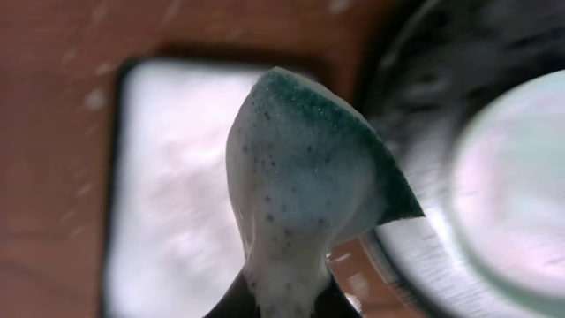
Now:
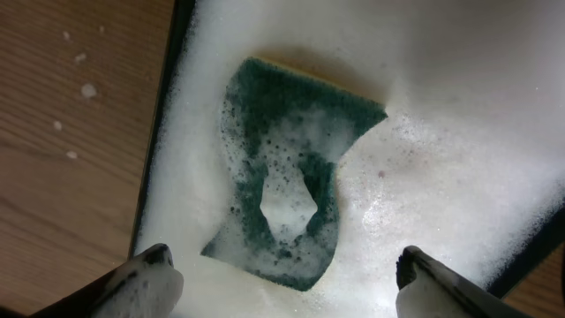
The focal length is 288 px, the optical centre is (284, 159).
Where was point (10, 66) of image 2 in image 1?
[55, 179]
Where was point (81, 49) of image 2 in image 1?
[89, 161]
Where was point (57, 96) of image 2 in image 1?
[77, 190]
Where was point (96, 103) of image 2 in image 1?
[97, 189]
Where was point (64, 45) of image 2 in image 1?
[82, 161]
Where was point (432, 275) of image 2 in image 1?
on the gripper
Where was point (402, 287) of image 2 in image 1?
on the gripper
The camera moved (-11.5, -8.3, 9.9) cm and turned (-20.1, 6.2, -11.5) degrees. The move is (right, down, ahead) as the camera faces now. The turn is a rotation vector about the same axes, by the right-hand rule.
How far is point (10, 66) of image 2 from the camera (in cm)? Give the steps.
Match in image 1: (55, 179)
Lens distortion: small
Without the rotation = (55, 179) rotated by (20.1, -6.2, 11.5) degrees = (-9, 13)
Shift in y = 13 - 66 = -53 px
Pixels from centre = 13 - 159 = -146 px
Depth = (focal length × move down - pixels from centre × move ahead) / shift = (288 × (-8.3) - (-146) × 9.9) / (-53) = (-2390.4 - (-1445.4)) / (-53) = -945 / (-53) = 17.8 cm
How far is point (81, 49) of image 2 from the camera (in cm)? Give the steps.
Match in image 1: (89, 161)
Lens distortion: small
Without the rotation = (89, 161) rotated by (20.1, -6.2, 11.5) degrees = (34, 0)
Shift in y = 0 - 49 = -49 px
Pixels from centre = 0 - 159 = -159 px
Depth = (focal length × move down - pixels from centre × move ahead) / shift = (288 × (-8.3) - (-159) × 9.9) / (-49) = (-2390.4 - (-1574.1)) / (-49) = -816.3 / (-49) = 16.7 cm
